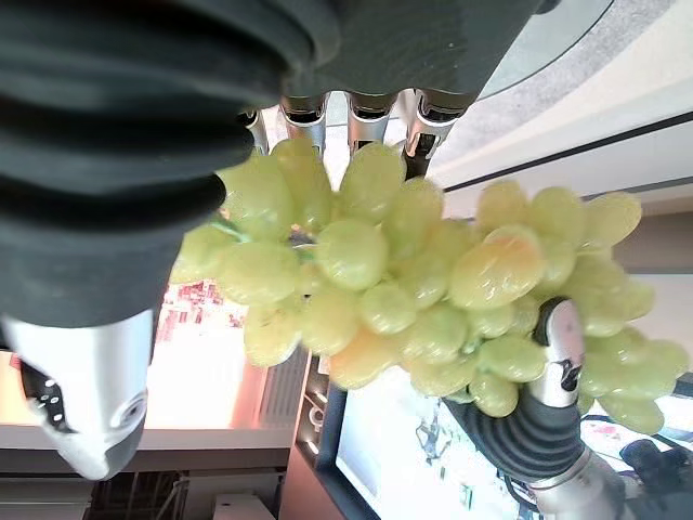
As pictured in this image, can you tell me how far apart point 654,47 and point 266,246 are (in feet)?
4.090

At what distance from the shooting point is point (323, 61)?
7.1 cm

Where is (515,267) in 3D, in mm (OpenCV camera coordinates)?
(58, -3, 107)

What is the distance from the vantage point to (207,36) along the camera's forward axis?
4.8 cm

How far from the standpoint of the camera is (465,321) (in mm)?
126

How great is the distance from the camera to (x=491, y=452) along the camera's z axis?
7.03 inches

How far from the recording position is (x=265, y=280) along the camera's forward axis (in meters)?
0.107

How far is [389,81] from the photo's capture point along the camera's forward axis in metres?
0.088

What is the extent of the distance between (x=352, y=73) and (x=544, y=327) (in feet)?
0.415

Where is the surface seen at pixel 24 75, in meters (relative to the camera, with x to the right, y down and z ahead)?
(-0.035, -0.023, 0.039)

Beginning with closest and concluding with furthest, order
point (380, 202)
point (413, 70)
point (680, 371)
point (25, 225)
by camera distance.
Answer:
point (25, 225)
point (413, 70)
point (380, 202)
point (680, 371)

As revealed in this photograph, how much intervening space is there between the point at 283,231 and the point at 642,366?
0.171m

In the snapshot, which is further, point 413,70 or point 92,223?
point 413,70

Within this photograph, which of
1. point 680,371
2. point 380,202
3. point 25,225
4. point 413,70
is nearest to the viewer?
point 25,225

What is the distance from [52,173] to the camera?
0.136ft

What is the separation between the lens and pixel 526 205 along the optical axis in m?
0.151

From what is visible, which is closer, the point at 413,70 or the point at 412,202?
the point at 413,70

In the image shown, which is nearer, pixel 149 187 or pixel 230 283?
pixel 149 187

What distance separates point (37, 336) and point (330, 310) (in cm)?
7.9

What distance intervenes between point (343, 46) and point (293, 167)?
0.044 meters

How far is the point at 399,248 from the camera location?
0.386ft

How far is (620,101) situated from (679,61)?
193 millimetres

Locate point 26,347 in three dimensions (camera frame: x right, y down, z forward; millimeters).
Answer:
(-42, 10, 48)
